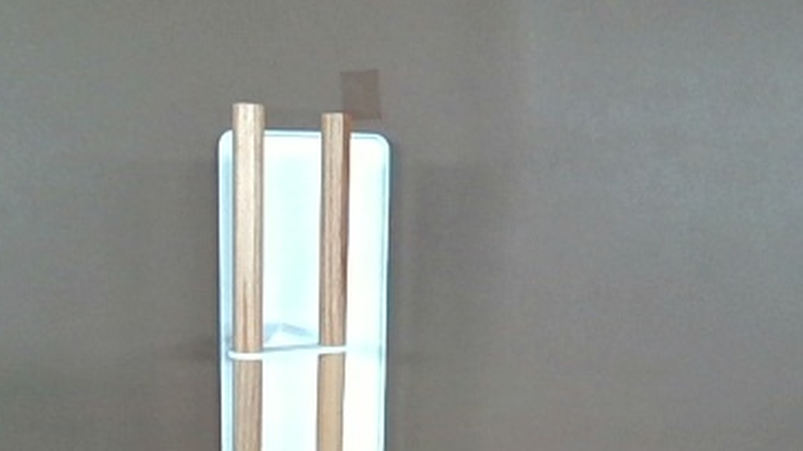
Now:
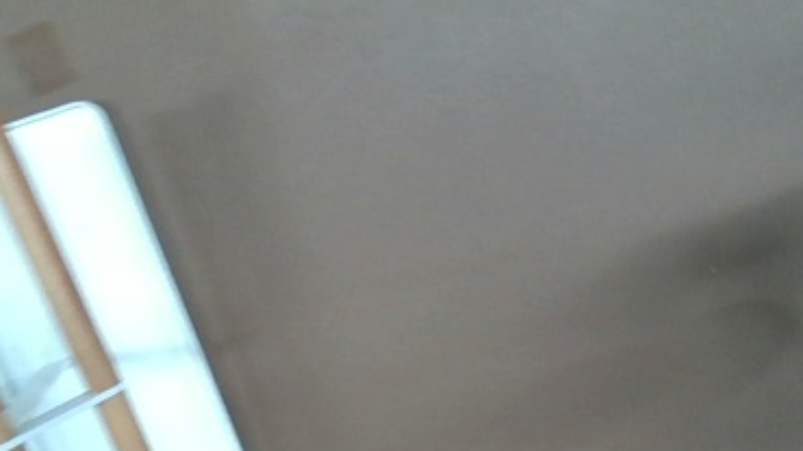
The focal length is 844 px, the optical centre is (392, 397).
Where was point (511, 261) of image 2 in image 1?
[655, 377]
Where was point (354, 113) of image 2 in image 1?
[576, 218]
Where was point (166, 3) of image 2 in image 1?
[468, 87]
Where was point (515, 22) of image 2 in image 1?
[724, 193]
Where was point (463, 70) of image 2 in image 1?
[671, 215]
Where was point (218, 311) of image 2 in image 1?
[411, 330]
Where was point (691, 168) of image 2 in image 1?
out of view
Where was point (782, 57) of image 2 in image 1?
out of view
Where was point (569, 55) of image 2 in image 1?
[758, 233]
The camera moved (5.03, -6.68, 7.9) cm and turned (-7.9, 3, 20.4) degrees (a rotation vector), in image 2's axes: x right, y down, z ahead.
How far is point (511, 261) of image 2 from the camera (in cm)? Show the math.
Same point in image 1: (655, 377)
Lens distortion: small
Without the rotation = (655, 377) rotated by (7.9, -3, -20.4) degrees = (569, 179)
Disparity in y = 179 - 261 = -82 px
Pixels from centre = 179 - 397 = -218 px
Depth = (focal length * move down - pixels from centre * move ahead) / disparity = (844 * (-6.68) - (-218) * 7.9) / (-82) = (-5637.92 - (-1722.2)) / (-82) = -3915.72 / (-82) = 47.8 cm
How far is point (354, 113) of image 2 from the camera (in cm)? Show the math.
Same point in image 1: (576, 218)
Lens distortion: small
Without the rotation = (576, 218) rotated by (7.9, -3, -20.4) degrees = (441, 48)
Disparity in x = 441 - 354 = 87 px
Pixels from centre = 441 - 392 = 49 px
Depth = (focal length * move right - pixels from centre * move ahead) / disparity = (844 * 5.03 - 49 * 7.9) / 87 = (4245.32 - 387.1) / 87 = 3858.22 / 87 = 44.3 cm
